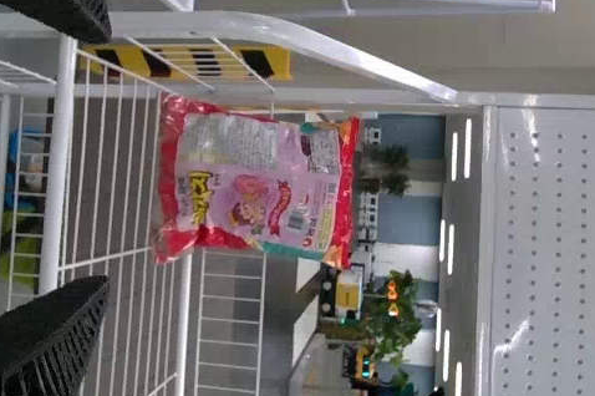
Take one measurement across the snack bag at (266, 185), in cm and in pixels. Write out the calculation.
Physical size: about 20.6 cm
Opposite edges: (159, 179), (351, 190)
Size in the image = sqrt((351 - 159)^2 + (190 - 179)^2) = 192 px
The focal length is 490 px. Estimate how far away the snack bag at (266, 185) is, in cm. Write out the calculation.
Distance = focal length * physical size / size in the image = 490 * 20.6 / 192 = 52.6 cm
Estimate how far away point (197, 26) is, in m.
0.337
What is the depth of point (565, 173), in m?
0.529
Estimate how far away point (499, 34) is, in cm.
152.4
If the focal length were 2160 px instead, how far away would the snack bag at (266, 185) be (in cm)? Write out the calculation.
Distance = focal length * physical size / size in the image = 2160 * 20.6 / 192 = 231.8 cm
